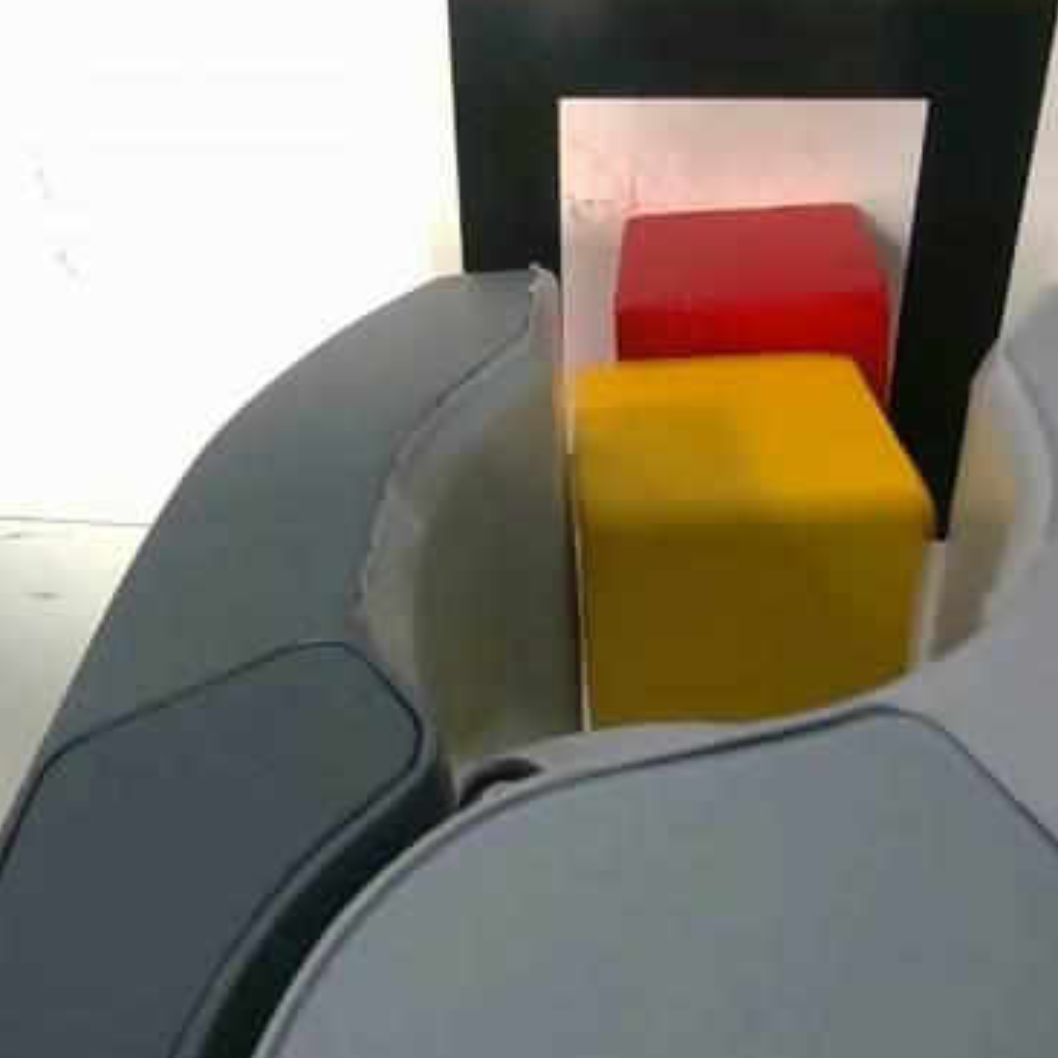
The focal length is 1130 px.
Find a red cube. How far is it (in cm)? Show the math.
Location: (779, 281)
Edge pixels: (618, 291), (889, 307)
Apparent span = sqrt((889 - 618)**2 + (307 - 291)**2) = 271 px
True span ~ 3.9 cm
Distance = focal length * true span / apparent span = 1130 * 3.9 / 271 = 16.3 cm
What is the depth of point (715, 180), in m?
0.194
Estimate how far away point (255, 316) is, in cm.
21.6
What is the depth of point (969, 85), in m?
0.183
